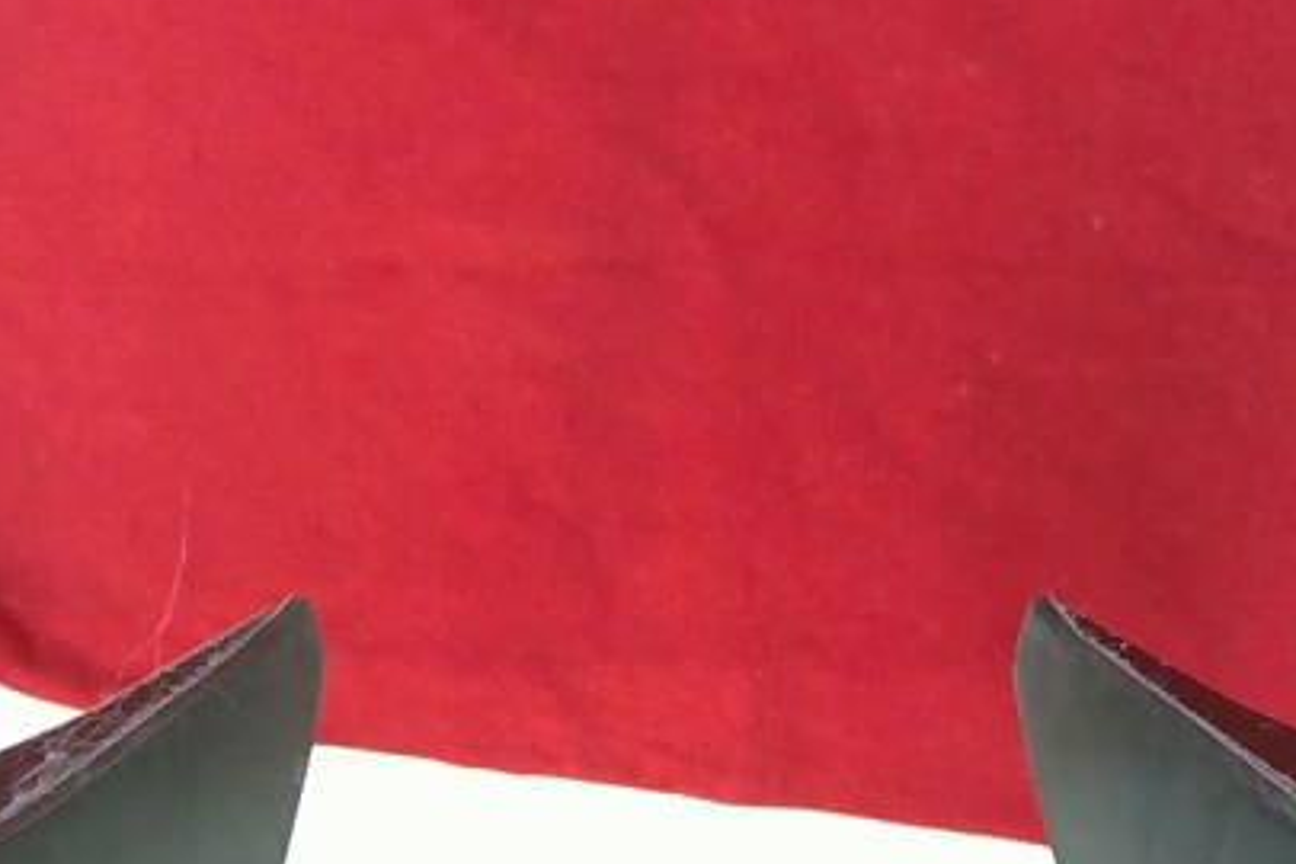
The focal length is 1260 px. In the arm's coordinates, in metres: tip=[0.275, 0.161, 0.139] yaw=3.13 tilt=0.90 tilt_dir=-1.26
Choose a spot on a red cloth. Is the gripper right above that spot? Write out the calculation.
Red cloth: pixel (667, 203)
Spot straight below the gripper: (887, 545)
Gap right in the picture ≈ -0.049 m
Gap up in the picture ≈ 0.075 m
Picture right, in the arm's axes = (cos(yaw), sin(yaw)) = (cos(3.13), sin(3.13)) = (-1.000, 0.012)
Picture up, in the arm's axes = (-sin(yaw), cos(yaw)) = (-0.012, -1.000)
Move = gap right × picture right + gap up × picture up = -0.049 × (-1.000, 0.012) + 0.075 × (-0.012, -1.000) = (0.048, -0.076) m
New position = tip + move = (0.275, 0.161) + (0.048, -0.076) = (0.323, 0.085) m
Distance to move = √(0.048² + (-0.076)²) = 0.090 m
Lined up (within 0.02 m)? 0.090 ≥ 0.02, so no
